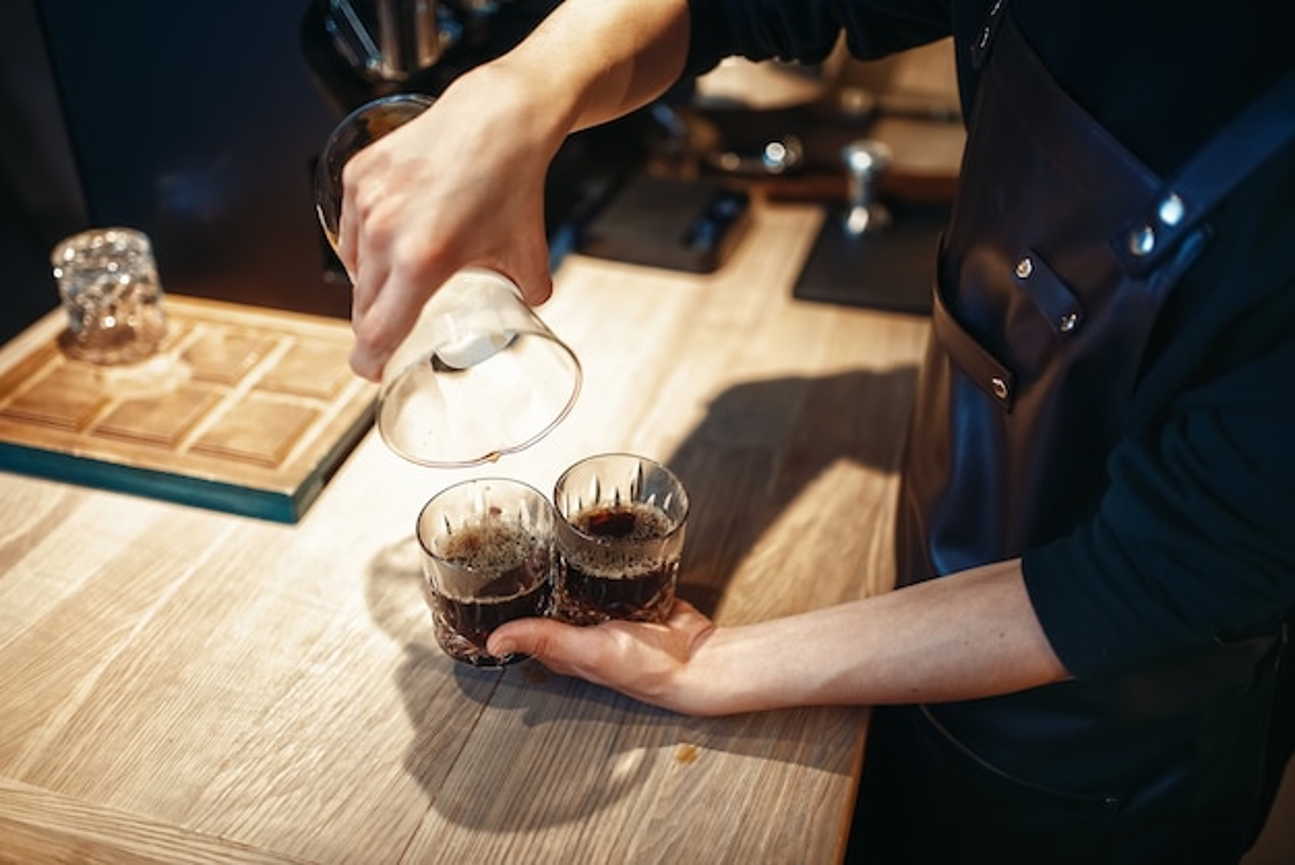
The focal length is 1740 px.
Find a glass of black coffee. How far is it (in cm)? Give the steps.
Location: (485, 563)
Edges: (468, 663), (499, 479)
Apparent size = √((499 - 468)² + (663 - 479)²) = 187 px
Physical size ≈ 10.0 cm
Distance = focal length × physical size / apparent size = 1740 × 10.0 / 187 = 93.0 cm
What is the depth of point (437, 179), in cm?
82.3
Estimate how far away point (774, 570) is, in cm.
101.8
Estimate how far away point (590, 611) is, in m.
0.941
